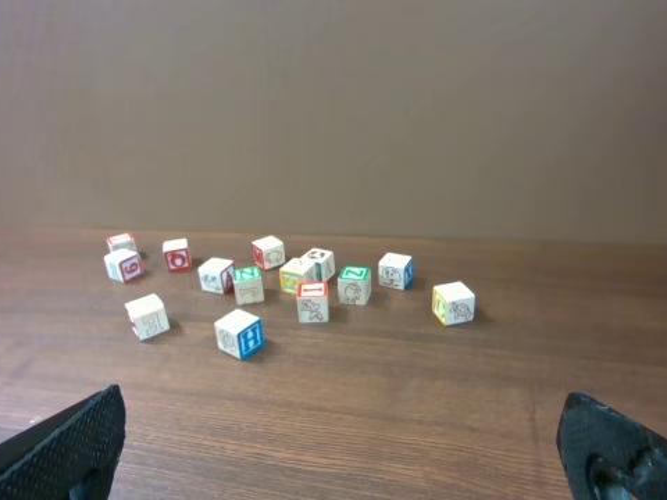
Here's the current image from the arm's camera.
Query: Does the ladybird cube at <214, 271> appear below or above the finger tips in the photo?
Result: above
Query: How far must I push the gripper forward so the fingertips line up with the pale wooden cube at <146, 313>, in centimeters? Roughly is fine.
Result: 30 cm
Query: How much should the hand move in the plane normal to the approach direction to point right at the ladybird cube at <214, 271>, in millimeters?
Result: left: 146 mm / down: 163 mm
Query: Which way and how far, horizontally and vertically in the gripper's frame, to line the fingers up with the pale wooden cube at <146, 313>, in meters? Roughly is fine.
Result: left: 0.19 m / down: 0.17 m
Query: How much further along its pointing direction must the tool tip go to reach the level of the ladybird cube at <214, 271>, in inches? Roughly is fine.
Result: 15 in
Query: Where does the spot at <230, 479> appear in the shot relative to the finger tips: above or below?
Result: below
